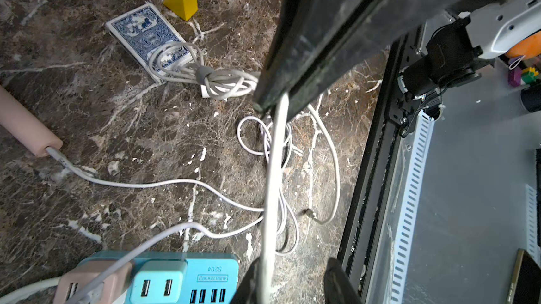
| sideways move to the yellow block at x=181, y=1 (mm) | left: 155 |
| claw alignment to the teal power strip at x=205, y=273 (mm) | left: 98, down: 143 |
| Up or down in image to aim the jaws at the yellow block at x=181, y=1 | up |
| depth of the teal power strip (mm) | 243 |
